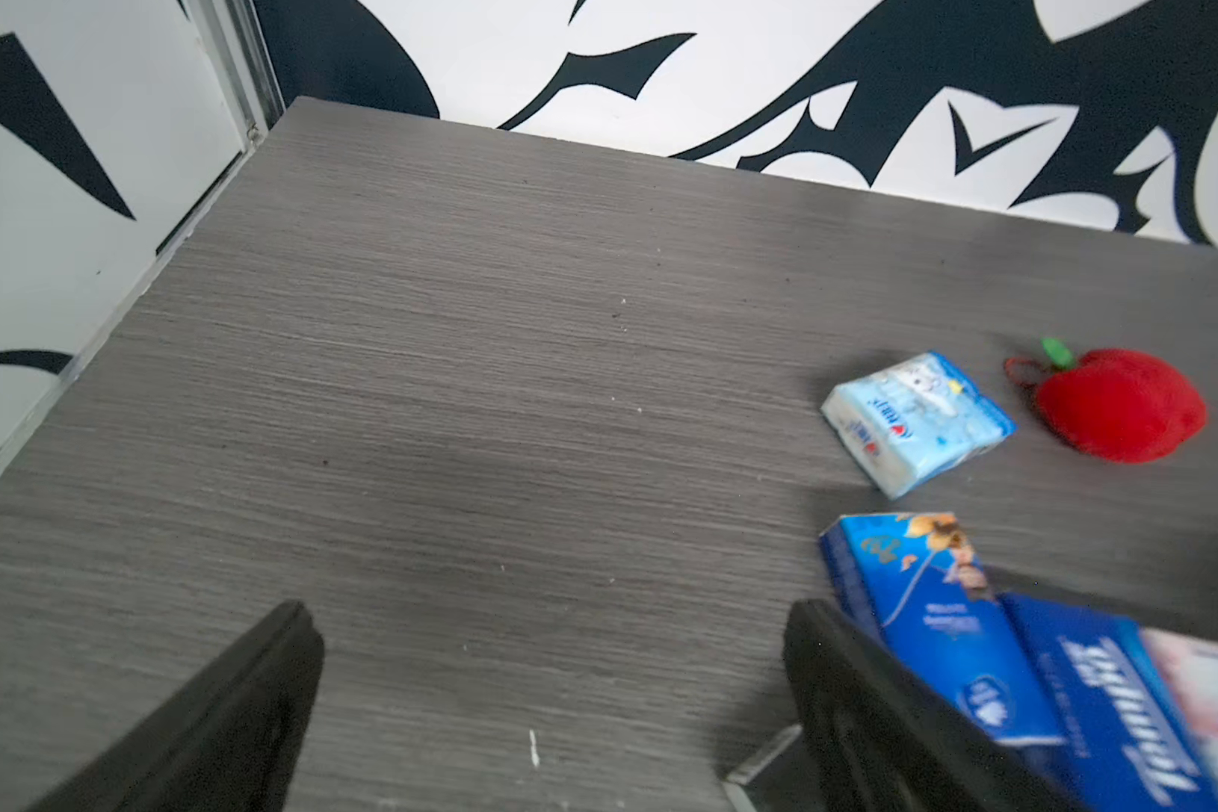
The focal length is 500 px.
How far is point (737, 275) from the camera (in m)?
0.34
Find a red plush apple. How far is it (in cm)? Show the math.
Location: (1119, 403)
Endpoints: (1112, 460), (1130, 350)
Span in pixels = √((1130 - 1112)² + (460 - 350)²) = 111 px
Actual span ≈ 5.8 cm
Depth = focal length × actual span / span in pixels = 500 × 5.8 / 111 = 26.1 cm
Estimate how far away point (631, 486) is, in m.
0.24
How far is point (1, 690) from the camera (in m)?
0.17
